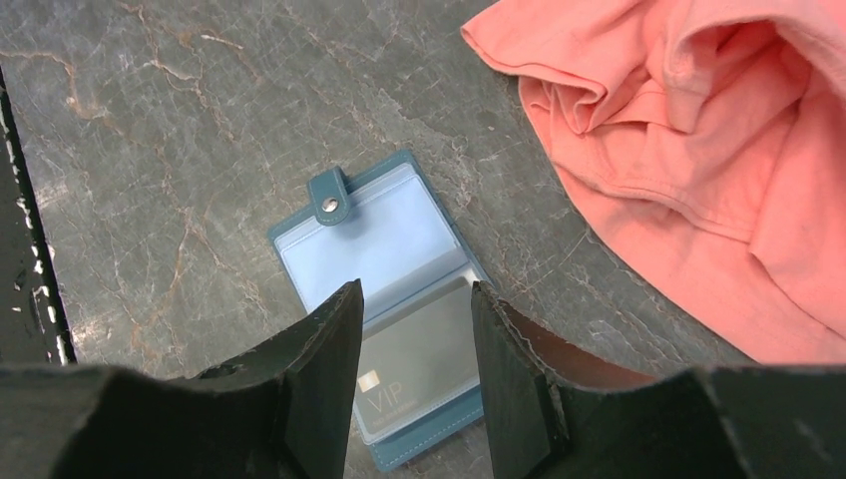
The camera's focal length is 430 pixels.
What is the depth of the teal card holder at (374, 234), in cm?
24.2
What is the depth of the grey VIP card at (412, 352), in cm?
22.8
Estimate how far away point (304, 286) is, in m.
0.254
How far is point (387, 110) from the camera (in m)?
0.281
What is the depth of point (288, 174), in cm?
28.0
